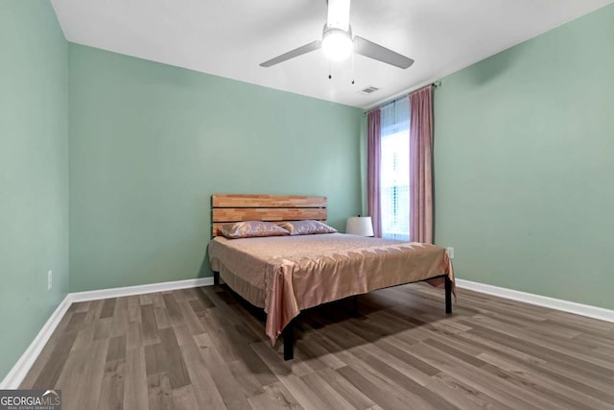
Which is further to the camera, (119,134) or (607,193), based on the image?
(119,134)

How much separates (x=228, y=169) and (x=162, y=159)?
2.62 ft

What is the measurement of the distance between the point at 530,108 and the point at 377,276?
7.97 feet

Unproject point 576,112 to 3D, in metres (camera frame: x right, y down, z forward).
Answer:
(2.50, -0.85, 2.60)

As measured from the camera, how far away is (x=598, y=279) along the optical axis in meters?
2.46

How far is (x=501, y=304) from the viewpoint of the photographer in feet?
9.18

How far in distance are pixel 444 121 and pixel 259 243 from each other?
9.37 ft

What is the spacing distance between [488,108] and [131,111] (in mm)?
4101

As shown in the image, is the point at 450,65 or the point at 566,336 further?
the point at 450,65

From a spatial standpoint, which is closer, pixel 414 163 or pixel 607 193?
pixel 607 193

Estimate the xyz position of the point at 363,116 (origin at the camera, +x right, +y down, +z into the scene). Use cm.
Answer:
(101, -158, 501)

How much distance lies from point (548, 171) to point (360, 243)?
1.98m

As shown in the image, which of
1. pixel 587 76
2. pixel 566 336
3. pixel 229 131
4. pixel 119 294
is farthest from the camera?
pixel 229 131

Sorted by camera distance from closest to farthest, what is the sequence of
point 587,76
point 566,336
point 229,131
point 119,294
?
point 566,336 < point 587,76 < point 119,294 < point 229,131

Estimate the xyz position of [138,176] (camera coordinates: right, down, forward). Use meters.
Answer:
(-1.94, -0.33, 3.22)

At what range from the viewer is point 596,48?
2.48m

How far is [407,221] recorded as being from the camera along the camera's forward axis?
4172mm

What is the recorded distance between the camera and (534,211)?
286cm

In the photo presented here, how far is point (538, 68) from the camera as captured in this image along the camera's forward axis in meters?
2.83

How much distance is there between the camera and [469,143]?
11.2 ft

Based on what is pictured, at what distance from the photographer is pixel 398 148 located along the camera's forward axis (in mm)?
4305

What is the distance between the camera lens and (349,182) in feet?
16.1

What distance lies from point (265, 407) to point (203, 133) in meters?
3.15
